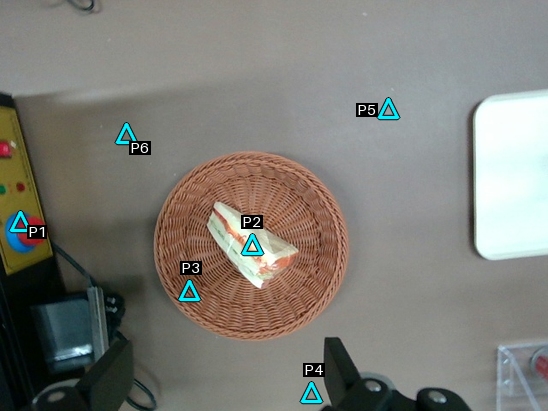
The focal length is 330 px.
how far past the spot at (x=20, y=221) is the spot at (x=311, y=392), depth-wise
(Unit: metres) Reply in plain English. Approximately 0.12 meters.
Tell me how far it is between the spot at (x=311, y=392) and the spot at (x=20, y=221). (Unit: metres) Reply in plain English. Approximately 0.54 meters.
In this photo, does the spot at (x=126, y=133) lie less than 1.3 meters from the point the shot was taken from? yes
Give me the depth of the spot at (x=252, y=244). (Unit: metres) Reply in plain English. 0.47 meters.
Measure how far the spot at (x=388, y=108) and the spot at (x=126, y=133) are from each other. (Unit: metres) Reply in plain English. It comes to 0.42 meters.
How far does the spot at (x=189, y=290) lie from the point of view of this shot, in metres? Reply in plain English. Looks like 0.53 meters.
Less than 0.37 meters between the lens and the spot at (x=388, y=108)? no
